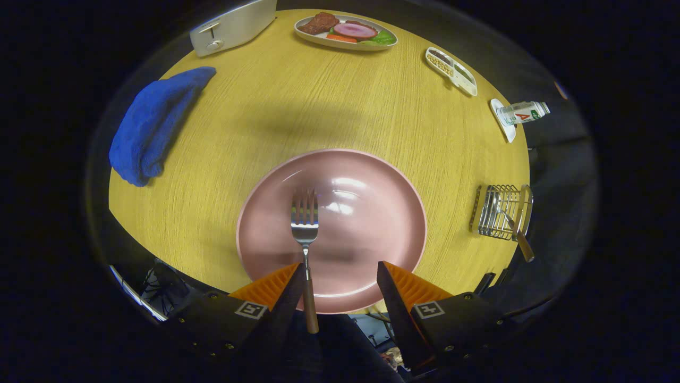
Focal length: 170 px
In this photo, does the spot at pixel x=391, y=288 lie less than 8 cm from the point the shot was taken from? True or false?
false
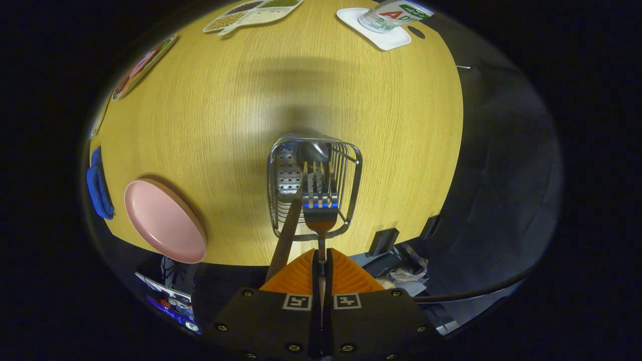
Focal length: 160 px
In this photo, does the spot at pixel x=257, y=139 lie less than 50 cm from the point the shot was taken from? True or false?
true
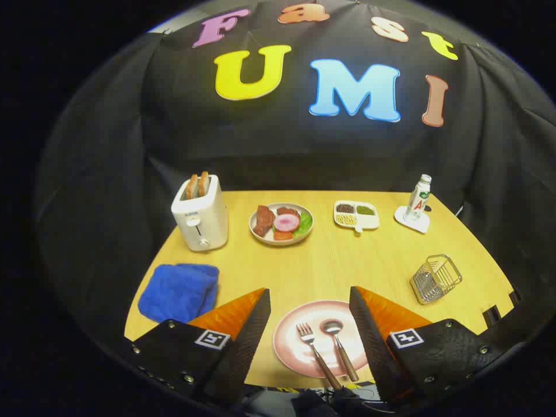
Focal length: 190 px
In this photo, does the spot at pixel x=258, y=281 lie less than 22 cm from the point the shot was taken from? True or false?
false
